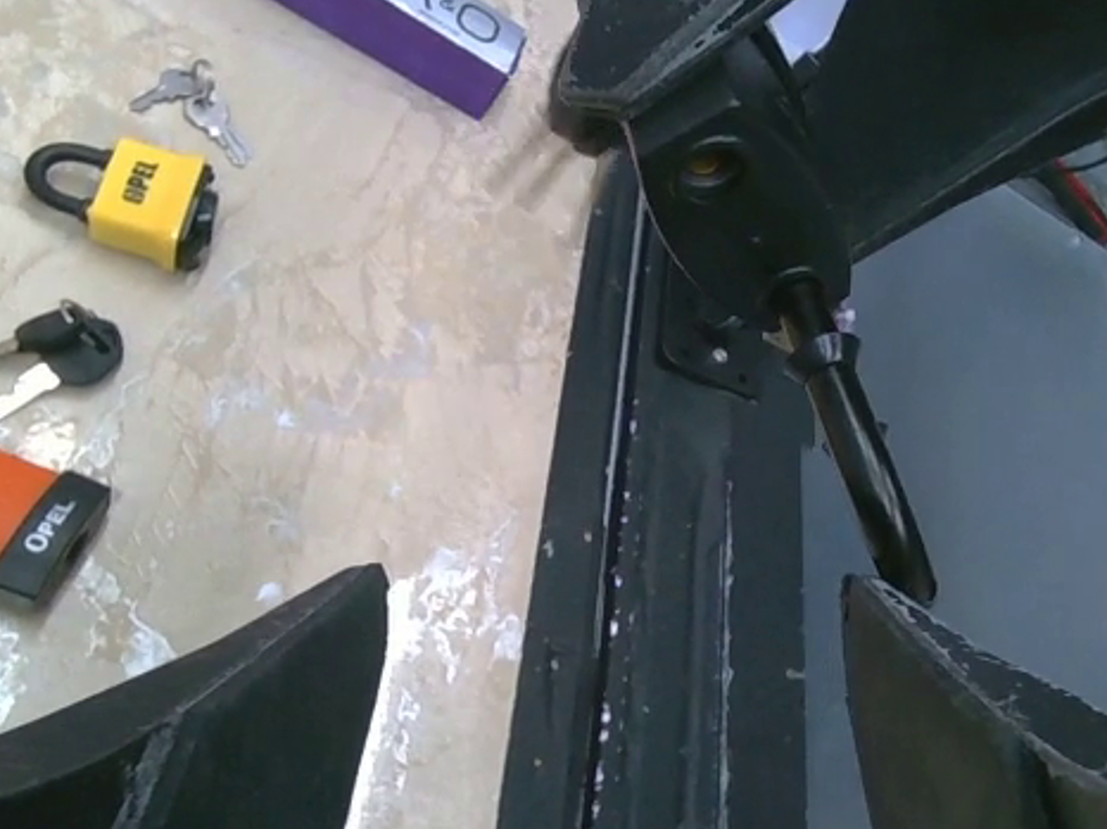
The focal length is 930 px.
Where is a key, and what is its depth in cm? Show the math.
Position in the image: (205, 110)
Edge pixels: (195, 98), (250, 154)
Span in the image = sqrt((250 - 195)^2 + (154 - 98)^2) = 78 px
Actual span ≈ 3.7 cm
Depth = focal length * actual span / span in the image = 930 * 3.7 / 78 = 44.1 cm
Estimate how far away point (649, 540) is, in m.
0.463
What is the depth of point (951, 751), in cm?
9.4
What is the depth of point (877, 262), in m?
0.695
